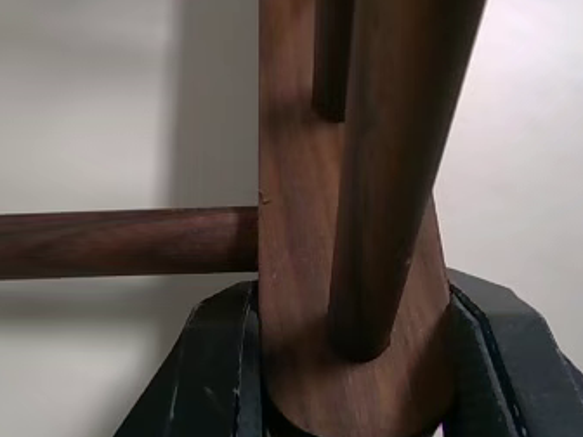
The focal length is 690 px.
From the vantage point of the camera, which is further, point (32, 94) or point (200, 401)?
point (32, 94)

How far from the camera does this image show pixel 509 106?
14.8 cm

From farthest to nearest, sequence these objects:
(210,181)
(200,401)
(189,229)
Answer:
1. (210,181)
2. (189,229)
3. (200,401)

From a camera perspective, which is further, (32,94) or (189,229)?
(32,94)

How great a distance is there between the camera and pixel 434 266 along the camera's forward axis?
0.295 ft

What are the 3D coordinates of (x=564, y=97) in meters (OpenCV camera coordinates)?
(0.060, -0.026, 0.151)

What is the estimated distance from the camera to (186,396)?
0.070m

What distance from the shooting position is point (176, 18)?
0.158 meters

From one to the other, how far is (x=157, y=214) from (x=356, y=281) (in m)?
0.041

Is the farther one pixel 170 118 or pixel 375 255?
pixel 170 118

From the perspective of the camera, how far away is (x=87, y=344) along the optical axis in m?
0.108

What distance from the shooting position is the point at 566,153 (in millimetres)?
141

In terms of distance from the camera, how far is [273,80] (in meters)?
0.112

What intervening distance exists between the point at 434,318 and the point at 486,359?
0.013 metres

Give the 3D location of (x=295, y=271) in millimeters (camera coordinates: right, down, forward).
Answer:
(1, 7, 90)

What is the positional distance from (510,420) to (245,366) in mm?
28

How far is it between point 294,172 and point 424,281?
0.99 inches

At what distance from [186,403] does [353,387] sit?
21 millimetres

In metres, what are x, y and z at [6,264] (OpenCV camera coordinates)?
(-0.040, 0.007, 0.096)

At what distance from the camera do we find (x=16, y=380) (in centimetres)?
10.4

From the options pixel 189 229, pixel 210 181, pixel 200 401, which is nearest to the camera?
pixel 200 401

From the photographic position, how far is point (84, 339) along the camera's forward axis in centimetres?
10.8

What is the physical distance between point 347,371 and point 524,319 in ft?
0.069
